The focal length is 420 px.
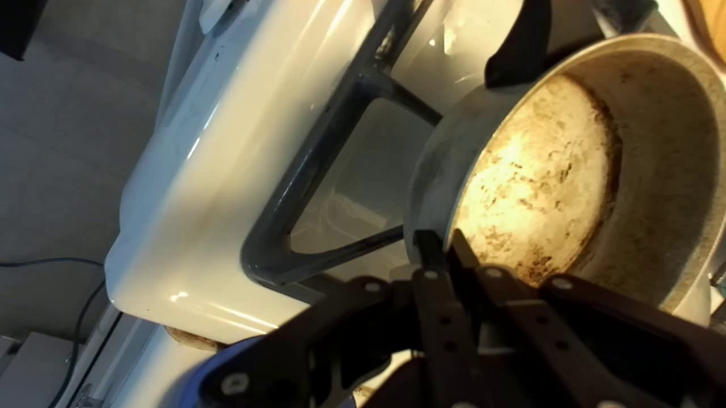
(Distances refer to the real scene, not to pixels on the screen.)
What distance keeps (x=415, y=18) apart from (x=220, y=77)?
0.333 ft

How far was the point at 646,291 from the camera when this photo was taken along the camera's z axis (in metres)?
0.229

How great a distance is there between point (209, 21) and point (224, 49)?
0.036 m

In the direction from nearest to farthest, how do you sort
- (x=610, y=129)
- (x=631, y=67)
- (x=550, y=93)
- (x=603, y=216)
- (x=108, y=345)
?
(x=631, y=67)
(x=550, y=93)
(x=610, y=129)
(x=603, y=216)
(x=108, y=345)

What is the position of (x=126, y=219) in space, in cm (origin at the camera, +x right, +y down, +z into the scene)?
(-14.9, 0.8, 25.9)

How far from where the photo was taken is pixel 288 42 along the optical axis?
0.638 feet

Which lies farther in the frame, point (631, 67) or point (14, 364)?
point (14, 364)

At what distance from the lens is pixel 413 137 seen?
0.811 ft

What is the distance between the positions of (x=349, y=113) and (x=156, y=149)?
13.7cm

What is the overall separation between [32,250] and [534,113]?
1.296 metres

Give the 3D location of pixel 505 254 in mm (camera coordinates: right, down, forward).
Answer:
(78, 27, 236)

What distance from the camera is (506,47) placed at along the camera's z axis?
0.544 ft

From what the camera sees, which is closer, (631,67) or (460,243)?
(460,243)

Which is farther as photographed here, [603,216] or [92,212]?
[92,212]

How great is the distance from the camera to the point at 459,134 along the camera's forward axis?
164 mm

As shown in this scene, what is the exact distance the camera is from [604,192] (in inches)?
9.69

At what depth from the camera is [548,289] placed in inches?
4.68

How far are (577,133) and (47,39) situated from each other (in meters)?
1.138

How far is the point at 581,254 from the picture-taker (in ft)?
0.846

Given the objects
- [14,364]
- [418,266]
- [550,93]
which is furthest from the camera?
[14,364]

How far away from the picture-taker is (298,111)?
208mm

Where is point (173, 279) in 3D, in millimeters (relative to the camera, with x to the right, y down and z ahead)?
(-104, 39, 225)

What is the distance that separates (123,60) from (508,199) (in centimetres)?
105.7
